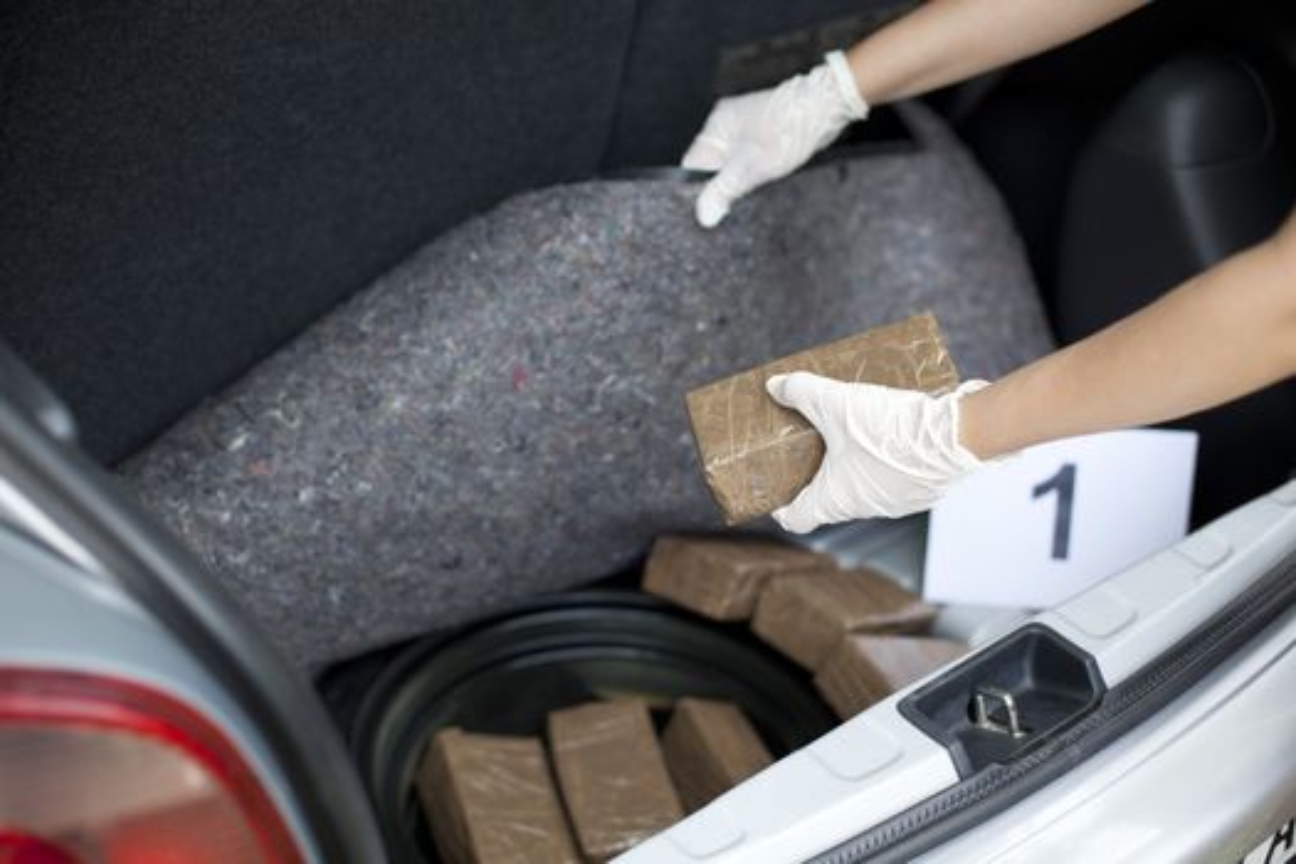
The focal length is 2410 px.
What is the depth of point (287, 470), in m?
1.86
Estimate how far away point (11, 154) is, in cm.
160.1
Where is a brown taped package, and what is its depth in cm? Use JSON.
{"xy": [781, 435], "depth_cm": 177.0}
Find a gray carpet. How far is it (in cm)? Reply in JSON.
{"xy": [554, 383], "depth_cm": 193.8}
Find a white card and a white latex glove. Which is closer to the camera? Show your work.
White card: at (1060, 519), depth ≈ 201.3 cm
White latex glove: at (875, 450), depth ≈ 169.8 cm
Compare the depths: 169.8 < 201.3
Closer: white latex glove
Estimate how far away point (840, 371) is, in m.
1.77
